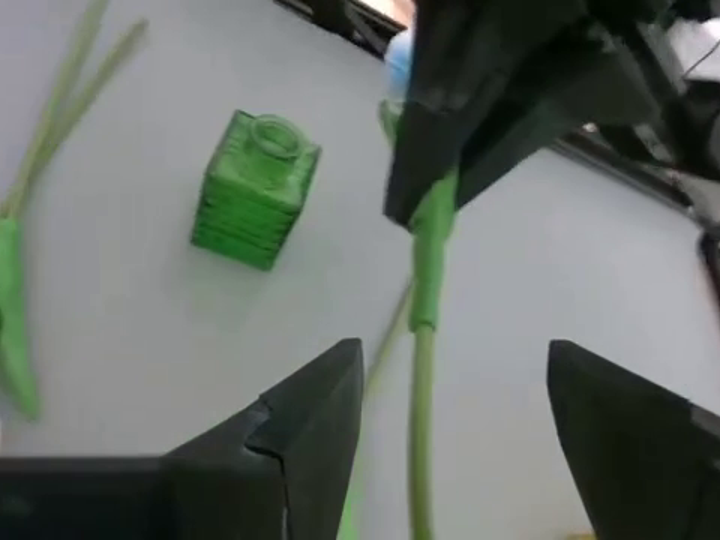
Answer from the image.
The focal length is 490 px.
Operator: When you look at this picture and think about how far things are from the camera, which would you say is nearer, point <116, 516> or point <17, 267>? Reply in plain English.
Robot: Of point <116, 516> and point <17, 267>, the shallower in depth is point <116, 516>.
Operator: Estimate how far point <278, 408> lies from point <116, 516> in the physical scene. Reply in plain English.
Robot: Measured in 3D, the distance from point <116, 516> to point <278, 408> is 3.4 centimetres.
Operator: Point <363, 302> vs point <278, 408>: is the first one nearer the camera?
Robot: No.
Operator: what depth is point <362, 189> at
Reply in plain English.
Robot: The distance from the camera to point <362, 189> is 37.6 centimetres.
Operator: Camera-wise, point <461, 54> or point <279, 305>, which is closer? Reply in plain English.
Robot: In the comparison between point <461, 54> and point <279, 305>, the closer to the camera is point <461, 54>.
